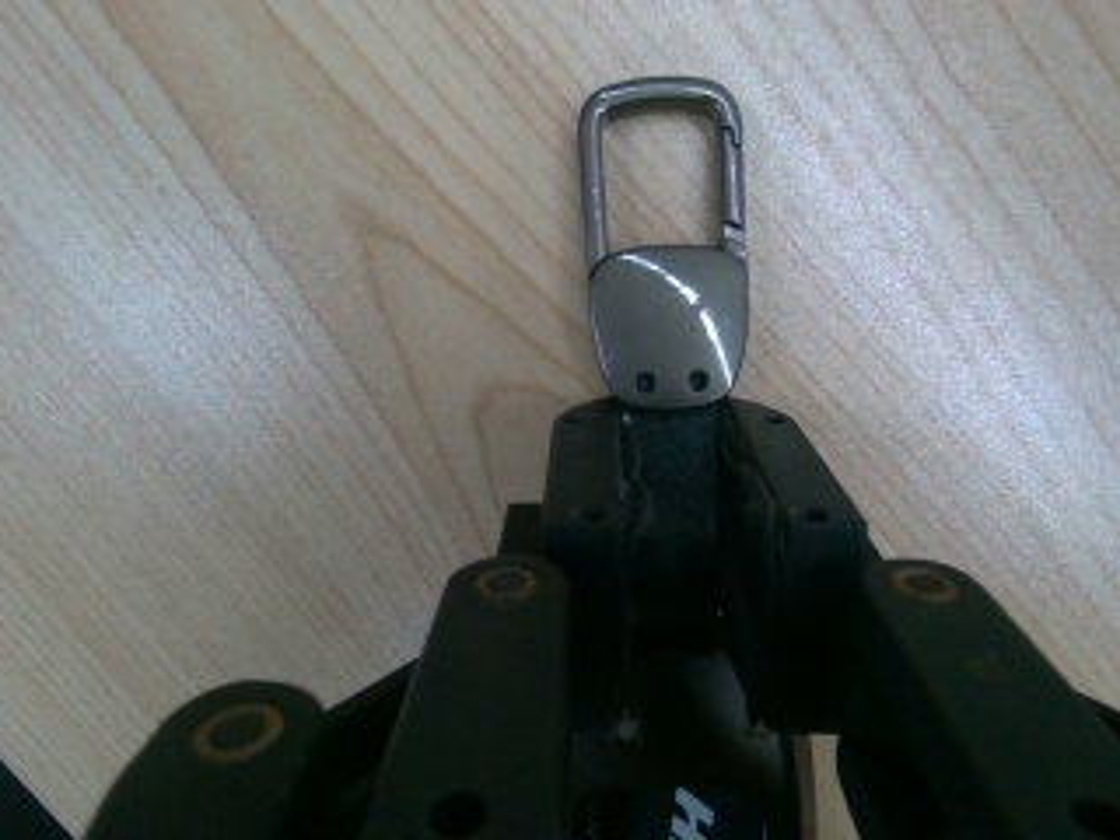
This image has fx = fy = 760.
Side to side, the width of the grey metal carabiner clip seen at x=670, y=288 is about 2.1 centimeters.
